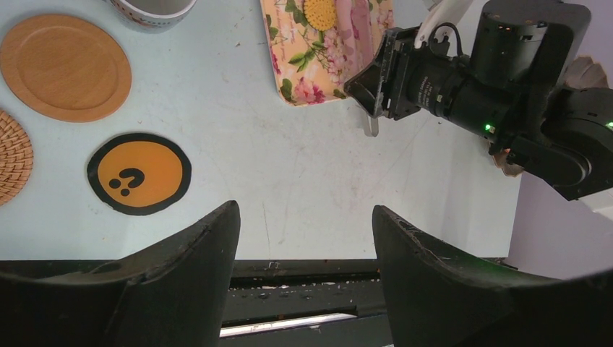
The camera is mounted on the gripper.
1. With respect to the round scalloped biscuit at (318, 17), is the mug at (152, 16) on the right or the left as seen in the photo?
[A] left
[B] right
A
2. Quick one: is the wooden coaster at (64, 64) farther from the lens than the round scalloped biscuit at (318, 17), or closer?
[A] farther
[B] closer
B
3. Compared with the floral tray at (318, 58), is the wooden coaster at (64, 64) further right or left in the photo?
[A] left
[B] right
A
4. If the robot picked up the round scalloped biscuit at (318, 17) and set it down at the mug at (152, 16), would the object move farther from the camera or closer to the camera?
[A] farther
[B] closer
B
5. The floral tray at (318, 58) is the target. Does the mug at (152, 16) need to go farther from the camera or closer to it to reach it? Choose one.
[A] farther
[B] closer
A
